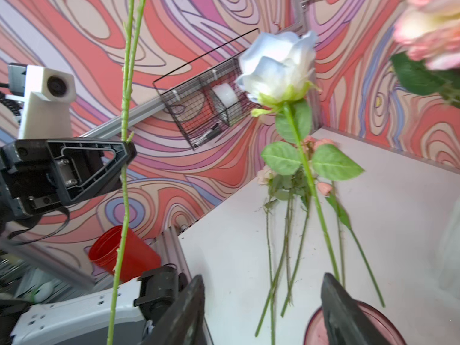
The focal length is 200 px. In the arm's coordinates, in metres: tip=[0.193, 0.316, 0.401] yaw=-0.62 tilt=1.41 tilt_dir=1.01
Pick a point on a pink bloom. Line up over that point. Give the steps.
Pink bloom: at (451, 26)
Where the gripper would land: below the image
Error right in the image ≈ 0.125 m
Error up in the image ≈ 0.081 m
Image right, in the arm's axes = (cos(yaw), sin(yaw)) = (cos(-0.62), sin(-0.62)) = (0.814, -0.581)
Image up, in the arm's axes = (-sin(yaw), cos(yaw)) = (0.581, 0.814)
Move = error right × image right + error up × image up = 0.125 × (0.814, -0.581) + 0.081 × (0.581, 0.814) = (0.149, -0.007) m
Target = tip + move = (0.193, 0.316) + (0.149, -0.007) = (0.342, 0.309) m
Length of the move = √(0.149² + (-0.007)²) = 0.149 m
Lined up to begin with (within 0.02 m)? 0.149 ≥ 0.02, so no
